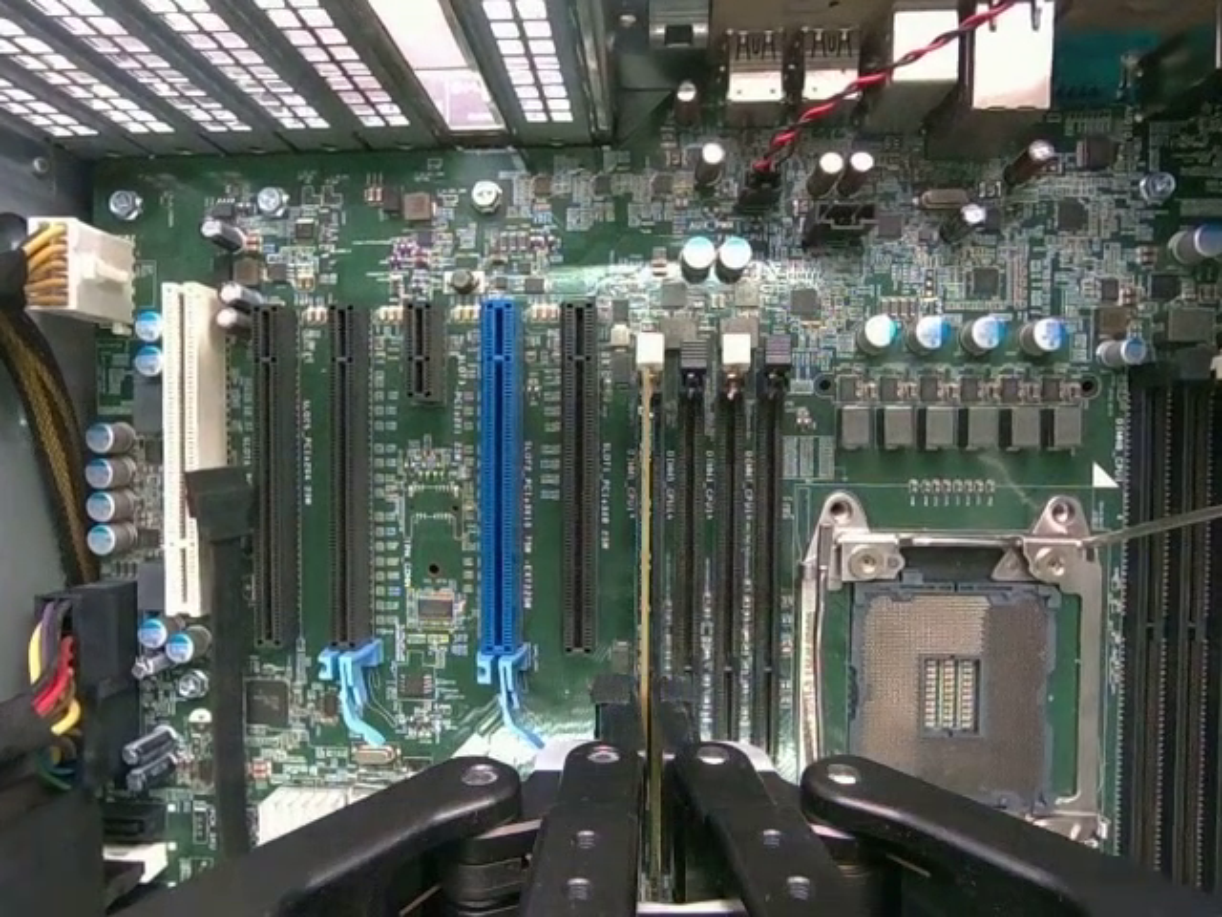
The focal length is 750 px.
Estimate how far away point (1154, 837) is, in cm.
19.0
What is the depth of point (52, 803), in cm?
17.4
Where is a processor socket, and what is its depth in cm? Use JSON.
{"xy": [949, 688], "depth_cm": 19.4}
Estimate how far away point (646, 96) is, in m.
0.195
